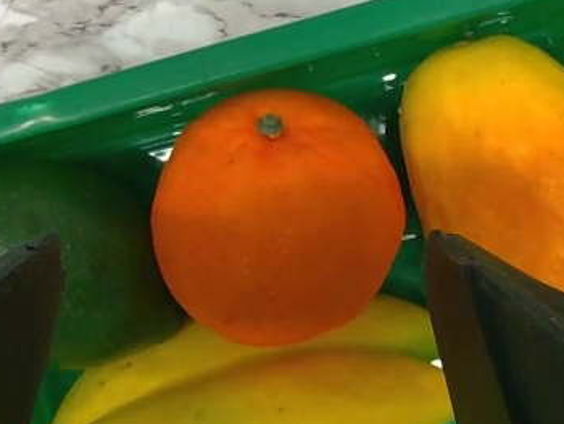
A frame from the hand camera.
If my eyes are on the yellow-orange mango-shaped fruit near (518, 158) and I'm where the camera is, should I glance right or left to spot the round orange near (277, 210)?
left
An instruction says 'move ___ from the round orange near (277, 210) to reach the yellow-orange mango-shaped fruit near (518, 158)' in the camera's view. Which word would make it wrong, right or left?
left
